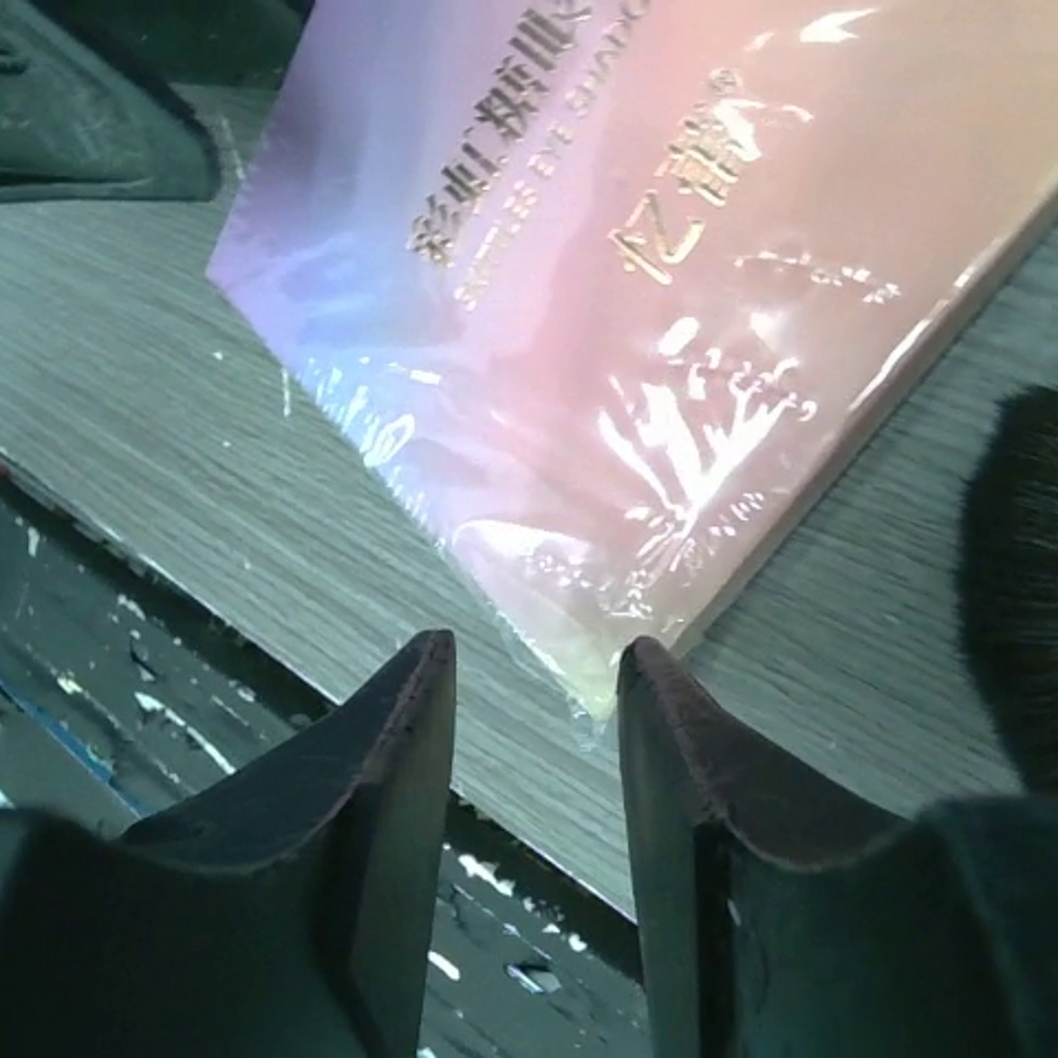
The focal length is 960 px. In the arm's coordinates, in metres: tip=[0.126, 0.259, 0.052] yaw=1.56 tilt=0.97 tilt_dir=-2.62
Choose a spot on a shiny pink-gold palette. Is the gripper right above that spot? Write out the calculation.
Shiny pink-gold palette: pixel (629, 230)
Spot straight below the gripper: (663, 620)
Gap right in the image ≈ 0.001 m
Gap up in the image ≈ 0.070 m
Image right, in the arm's axes = (cos(yaw), sin(yaw)) = (cos(1.56), sin(1.56)) = (0.011, 1.000)
Image up, in the arm's axes = (-sin(yaw), cos(yaw)) = (-1.000, 0.011)
Move = gap right · image right + gap up · image up = 0.001 · (0.011, 1.000) + 0.070 · (-1.000, 0.011) = (-0.070, 0.002) m
Target = tip + move = (0.126, 0.259) + (-0.070, 0.002) = (0.056, 0.261) m
Distance to move = √((-0.070)² + 0.002²) = 0.070 m
Lined up (within 0.02 m)? 0.070 ≥ 0.02, so no
